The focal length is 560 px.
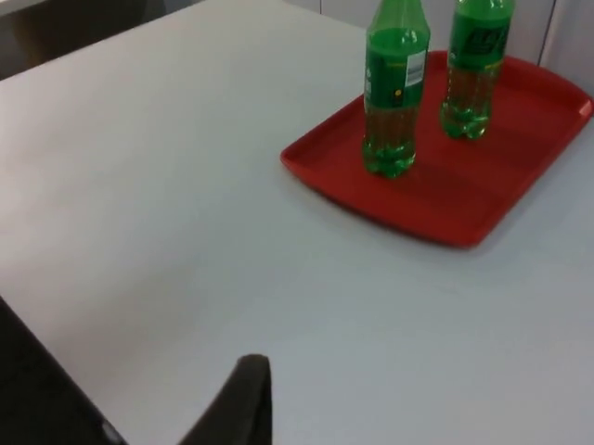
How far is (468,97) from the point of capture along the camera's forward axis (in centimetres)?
65.6

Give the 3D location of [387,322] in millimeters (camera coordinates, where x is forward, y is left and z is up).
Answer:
(502, -81, -74)

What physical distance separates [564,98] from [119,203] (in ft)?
1.87

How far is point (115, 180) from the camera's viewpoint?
678mm

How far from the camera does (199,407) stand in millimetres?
451

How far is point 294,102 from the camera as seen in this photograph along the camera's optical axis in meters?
0.79

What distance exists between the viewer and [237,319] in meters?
0.51

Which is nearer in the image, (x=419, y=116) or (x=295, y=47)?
(x=419, y=116)

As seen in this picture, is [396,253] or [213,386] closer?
[213,386]

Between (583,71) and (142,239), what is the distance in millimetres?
586

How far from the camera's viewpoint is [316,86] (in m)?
0.82

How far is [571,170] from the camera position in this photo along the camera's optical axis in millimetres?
644

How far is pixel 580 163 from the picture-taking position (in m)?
0.65

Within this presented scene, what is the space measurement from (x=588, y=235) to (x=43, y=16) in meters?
1.18

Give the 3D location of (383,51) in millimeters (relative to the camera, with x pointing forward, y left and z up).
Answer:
(545, -84, 180)

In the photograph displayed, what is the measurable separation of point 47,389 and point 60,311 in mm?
82

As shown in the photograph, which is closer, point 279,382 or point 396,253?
point 279,382

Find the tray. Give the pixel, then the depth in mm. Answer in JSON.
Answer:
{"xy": [464, 198], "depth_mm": 613}
